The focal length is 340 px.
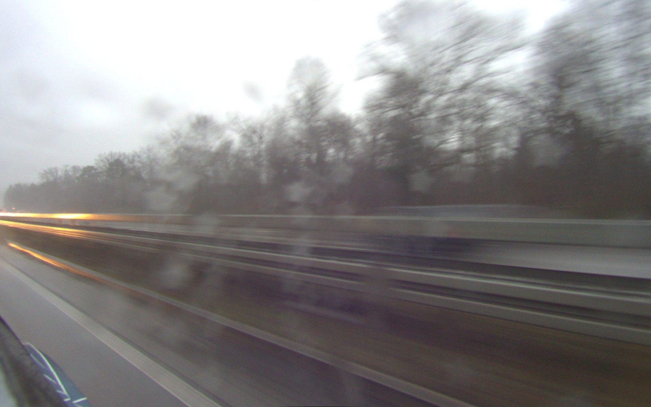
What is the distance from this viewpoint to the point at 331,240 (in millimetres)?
4609

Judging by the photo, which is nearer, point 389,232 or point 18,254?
point 389,232

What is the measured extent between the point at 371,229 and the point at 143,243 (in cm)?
597

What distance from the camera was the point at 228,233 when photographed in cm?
582

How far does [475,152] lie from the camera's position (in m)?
24.6

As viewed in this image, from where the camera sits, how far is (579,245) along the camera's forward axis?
2.63 metres

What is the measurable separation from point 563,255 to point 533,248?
0.21 meters

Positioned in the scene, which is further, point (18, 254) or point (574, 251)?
point (18, 254)

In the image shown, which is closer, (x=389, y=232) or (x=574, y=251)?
(x=574, y=251)

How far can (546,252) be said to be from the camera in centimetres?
291

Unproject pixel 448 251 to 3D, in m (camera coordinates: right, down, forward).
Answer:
(1.24, 0.46, 3.28)

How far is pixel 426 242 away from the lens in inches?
136

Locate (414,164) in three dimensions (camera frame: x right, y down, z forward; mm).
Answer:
(9978, -3930, 35873)

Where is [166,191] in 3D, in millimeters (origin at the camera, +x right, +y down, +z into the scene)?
(-29449, -2050, 64697)

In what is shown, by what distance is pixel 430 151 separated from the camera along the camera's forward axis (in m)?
32.9

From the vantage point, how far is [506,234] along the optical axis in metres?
3.02

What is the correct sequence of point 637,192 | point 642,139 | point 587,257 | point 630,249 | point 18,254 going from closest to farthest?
1. point 630,249
2. point 587,257
3. point 18,254
4. point 637,192
5. point 642,139

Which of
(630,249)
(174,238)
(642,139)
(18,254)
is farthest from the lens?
(642,139)

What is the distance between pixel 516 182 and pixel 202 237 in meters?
25.2

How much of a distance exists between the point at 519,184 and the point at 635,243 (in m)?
25.9

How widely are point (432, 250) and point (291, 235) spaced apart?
1.96 metres

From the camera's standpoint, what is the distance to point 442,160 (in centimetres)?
3132

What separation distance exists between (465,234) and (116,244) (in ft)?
27.4
